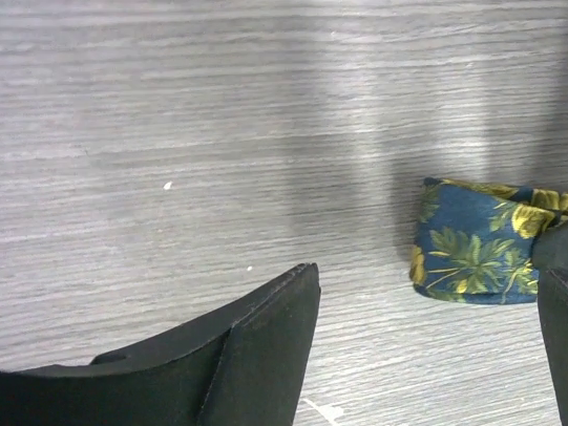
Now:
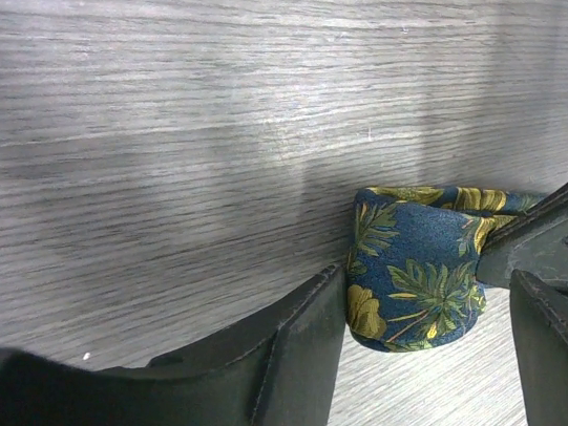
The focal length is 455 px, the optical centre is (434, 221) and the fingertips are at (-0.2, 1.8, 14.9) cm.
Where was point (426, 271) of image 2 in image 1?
[459, 237]
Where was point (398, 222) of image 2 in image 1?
[439, 198]
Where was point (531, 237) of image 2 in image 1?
out of view
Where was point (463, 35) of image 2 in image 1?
[527, 63]
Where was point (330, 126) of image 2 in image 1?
[407, 135]
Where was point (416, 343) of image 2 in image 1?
[450, 294]
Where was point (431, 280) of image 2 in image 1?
[463, 245]
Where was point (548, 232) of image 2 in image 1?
out of view
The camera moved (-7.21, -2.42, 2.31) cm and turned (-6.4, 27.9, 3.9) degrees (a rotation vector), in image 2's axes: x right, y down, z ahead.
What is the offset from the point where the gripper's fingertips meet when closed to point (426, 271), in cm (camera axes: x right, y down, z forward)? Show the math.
In image 1: (459, 237)
Lens distortion: small
Without the rotation = (459, 237) rotated by (6.4, -27.9, -3.9) degrees = (223, 190)
Disparity in x = 223 − 426 = -203 px
Pixels from centre = 223 − 434 = -211 px
Depth = (focal length × move right − pixels from centre × move ahead) / disparity = (455 × (-7.21) − (-211) × 2.31) / (-203) = (-3280.55 − (-487.41)) / (-203) = -2793.14 / (-203) = 13.8 cm
Right of the camera = (x − centre x) × depth / focal length = (426 − 434) × 13.8 / 455 = -0.2 cm
Down from the camera = (y − centre y) × depth / focal length = (271 − 221) × 13.8 / 455 = 1.5 cm
From the fingertips = (right, down, depth) − fingertips = (-0.2, 1.5, 13.8) − (-0.2, 1.8, 14.9) = (0.0, -0.3, -1.1) cm
Between the fingers? maybe
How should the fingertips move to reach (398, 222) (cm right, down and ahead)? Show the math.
In image 1: (439, 198)
Lens distortion: small
Without the rotation = (439, 198) rotated by (6.4, -27.9, -3.9) degrees = (194, 147)
Disparity in x = 194 − 398 = -204 px
Pixels from centre = 194 − 434 = -240 px
Depth = (focal length × move right − pixels from centre × move ahead) / disparity = (455 × (-7.21) − (-240) × 2.31) / (-204) = (-3280.55 − (-554.4)) / (-204) = -2726.15 / (-204) = 13.4 cm
Right of the camera = (x − centre x) × depth / focal length = (398 − 434) × 13.4 / 455 = -1.1 cm
Down from the camera = (y − centre y) × depth / focal length = (222 − 221) × 13.4 / 455 = 0.0 cm
From the fingertips = (right, down, depth) − fingertips = (-1.1, 0.0, 13.4) − (-0.2, 1.8, 14.9) = (-0.9, -1.8, -1.5) cm
Between the fingers? no
